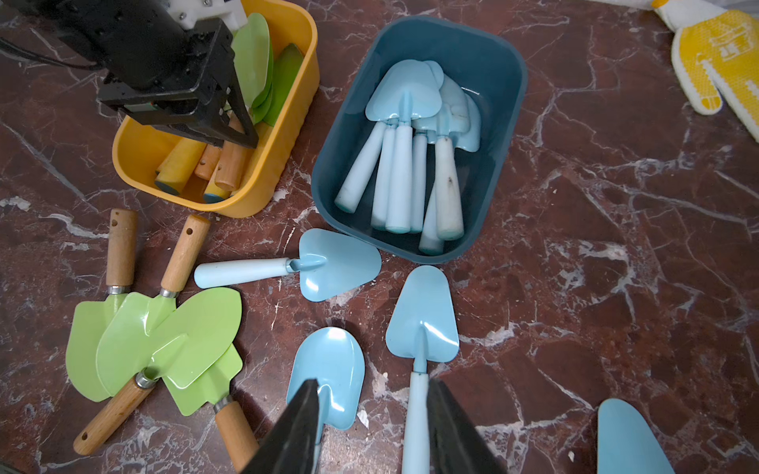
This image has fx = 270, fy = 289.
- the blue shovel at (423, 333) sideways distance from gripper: 5 centimeters right.
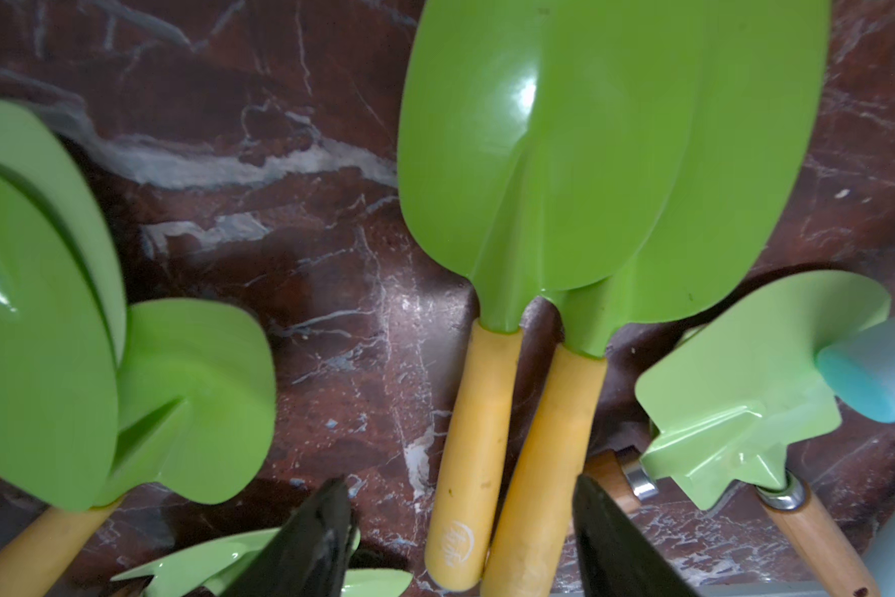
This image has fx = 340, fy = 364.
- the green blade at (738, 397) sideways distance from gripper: 11 centimeters right.
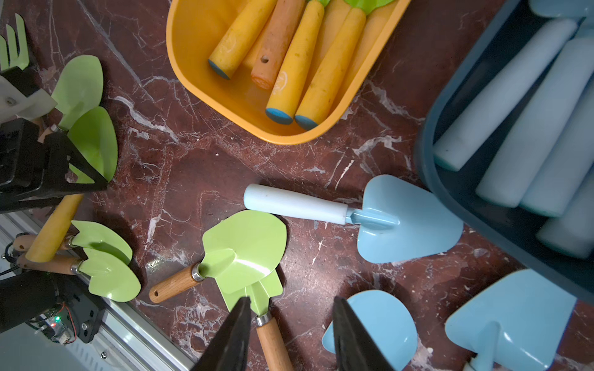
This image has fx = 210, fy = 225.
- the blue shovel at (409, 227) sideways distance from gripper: 10 centimeters right.
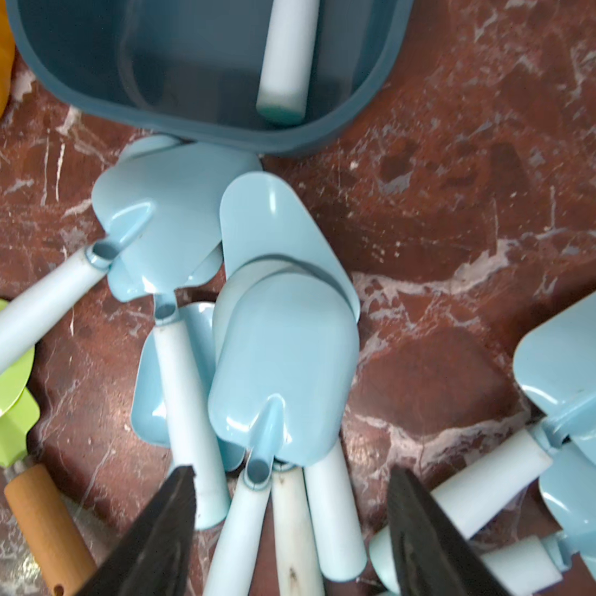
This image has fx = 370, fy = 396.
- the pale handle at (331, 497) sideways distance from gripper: 2 centimeters right.
